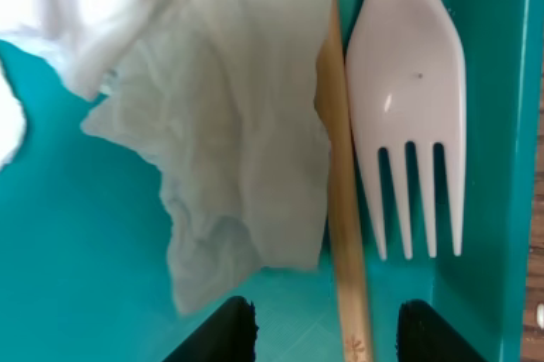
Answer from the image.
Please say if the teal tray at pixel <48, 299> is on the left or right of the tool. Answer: Left, that's it.
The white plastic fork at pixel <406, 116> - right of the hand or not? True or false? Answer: true
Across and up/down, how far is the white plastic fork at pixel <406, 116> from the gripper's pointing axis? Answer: Go 1.7 centimetres right and 3.9 centimetres up.
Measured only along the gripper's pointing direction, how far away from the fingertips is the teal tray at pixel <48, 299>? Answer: 1.6 centimetres forward.
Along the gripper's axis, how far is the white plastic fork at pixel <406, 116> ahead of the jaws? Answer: I'd say 1.7 centimetres.
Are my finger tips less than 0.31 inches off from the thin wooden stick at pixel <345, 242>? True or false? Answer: false
